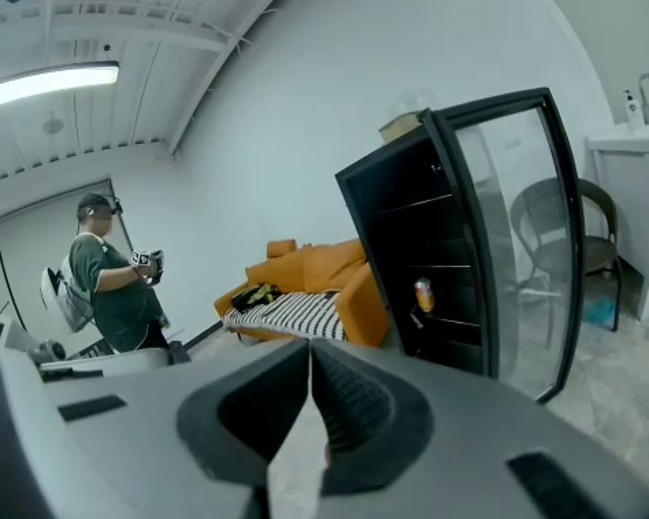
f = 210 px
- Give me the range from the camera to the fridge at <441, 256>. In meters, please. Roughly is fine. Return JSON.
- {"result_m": 0.8}
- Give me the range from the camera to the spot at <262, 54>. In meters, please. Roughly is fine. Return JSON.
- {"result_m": 1.2}
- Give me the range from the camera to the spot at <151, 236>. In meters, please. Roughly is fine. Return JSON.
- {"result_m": 2.1}
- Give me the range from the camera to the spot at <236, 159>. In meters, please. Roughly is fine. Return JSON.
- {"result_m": 1.8}
